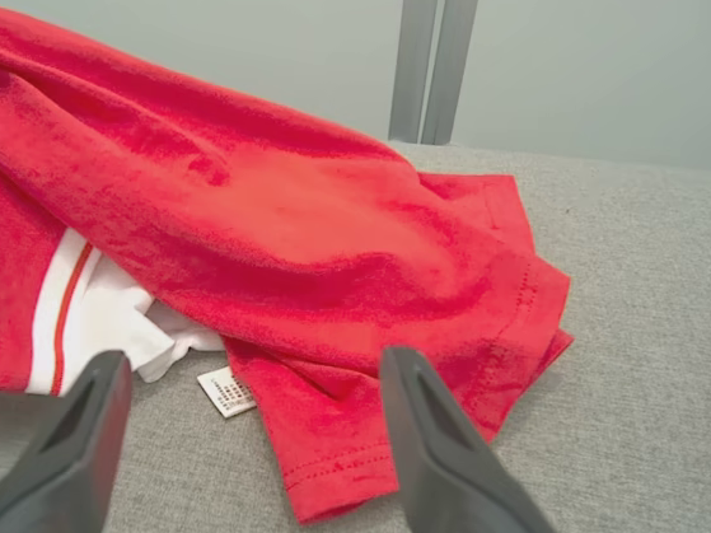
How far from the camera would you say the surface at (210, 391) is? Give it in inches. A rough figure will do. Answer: Looks like 10 inches.
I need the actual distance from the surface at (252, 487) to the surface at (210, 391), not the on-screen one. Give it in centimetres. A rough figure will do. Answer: The distance is about 5 centimetres.
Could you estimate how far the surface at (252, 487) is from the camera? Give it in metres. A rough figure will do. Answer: It's about 0.22 metres away.
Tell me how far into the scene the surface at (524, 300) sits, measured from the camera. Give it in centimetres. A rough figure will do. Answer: 27 centimetres, roughly.
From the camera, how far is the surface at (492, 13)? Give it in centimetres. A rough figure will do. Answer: The depth is 72 centimetres.
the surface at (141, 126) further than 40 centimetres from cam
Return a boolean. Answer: False
